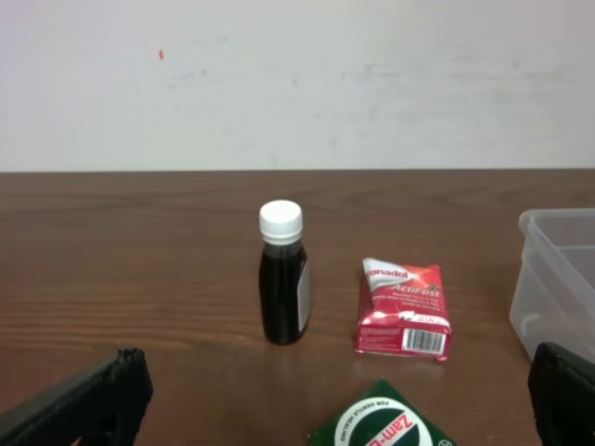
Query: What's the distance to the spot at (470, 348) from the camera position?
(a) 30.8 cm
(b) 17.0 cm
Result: a
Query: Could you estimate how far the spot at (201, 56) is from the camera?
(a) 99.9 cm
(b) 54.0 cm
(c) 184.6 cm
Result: b
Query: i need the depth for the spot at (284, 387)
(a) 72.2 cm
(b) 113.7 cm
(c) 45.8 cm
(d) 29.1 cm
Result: d
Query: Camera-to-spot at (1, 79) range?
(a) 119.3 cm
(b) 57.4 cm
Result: b
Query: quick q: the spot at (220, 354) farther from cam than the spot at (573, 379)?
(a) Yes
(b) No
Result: a
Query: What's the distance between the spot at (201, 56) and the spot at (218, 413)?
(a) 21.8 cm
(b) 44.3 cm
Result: b
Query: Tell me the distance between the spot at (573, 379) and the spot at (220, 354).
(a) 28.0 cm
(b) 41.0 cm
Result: a
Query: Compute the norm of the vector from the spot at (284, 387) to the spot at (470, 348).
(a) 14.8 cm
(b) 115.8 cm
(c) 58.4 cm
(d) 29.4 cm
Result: a
